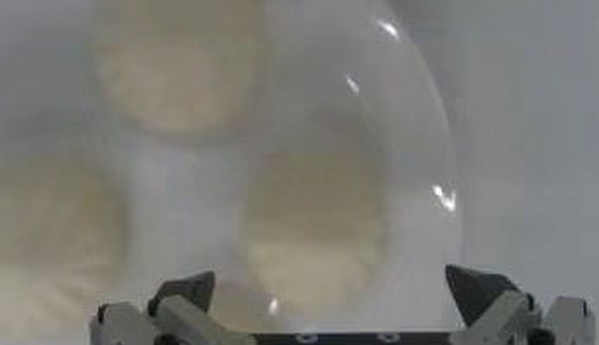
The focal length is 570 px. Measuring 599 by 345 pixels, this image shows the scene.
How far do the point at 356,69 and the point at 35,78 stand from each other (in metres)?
0.16

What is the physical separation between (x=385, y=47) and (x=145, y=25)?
0.13m

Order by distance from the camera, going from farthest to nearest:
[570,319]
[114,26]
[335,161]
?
[335,161] → [114,26] → [570,319]

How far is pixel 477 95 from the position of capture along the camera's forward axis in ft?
1.10

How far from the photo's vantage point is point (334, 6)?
0.30 m

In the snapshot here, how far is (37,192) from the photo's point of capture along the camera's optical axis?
0.27m

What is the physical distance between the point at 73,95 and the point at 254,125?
0.293 feet

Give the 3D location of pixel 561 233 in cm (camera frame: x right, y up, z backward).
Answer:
(16.7, -3.9, -36.1)

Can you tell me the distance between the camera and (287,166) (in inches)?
11.96

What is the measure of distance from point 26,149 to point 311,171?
0.14 metres

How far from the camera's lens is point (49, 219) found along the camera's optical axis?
27.3 cm

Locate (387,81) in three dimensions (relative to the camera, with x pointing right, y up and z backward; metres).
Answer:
(0.049, 0.051, -0.315)

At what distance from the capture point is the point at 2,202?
267 millimetres

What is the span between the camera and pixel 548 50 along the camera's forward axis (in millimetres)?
349

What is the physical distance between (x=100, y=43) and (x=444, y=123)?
0.19m

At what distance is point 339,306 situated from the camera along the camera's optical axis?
0.32 metres

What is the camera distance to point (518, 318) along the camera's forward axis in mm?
170

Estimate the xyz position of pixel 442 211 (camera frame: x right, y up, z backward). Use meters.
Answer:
(0.084, -0.022, -0.333)

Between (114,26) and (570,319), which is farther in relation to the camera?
(114,26)

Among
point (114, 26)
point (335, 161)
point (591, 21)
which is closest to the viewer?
point (114, 26)

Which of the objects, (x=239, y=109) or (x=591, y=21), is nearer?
(x=239, y=109)

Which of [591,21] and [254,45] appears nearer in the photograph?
[254,45]

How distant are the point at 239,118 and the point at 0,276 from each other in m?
0.14
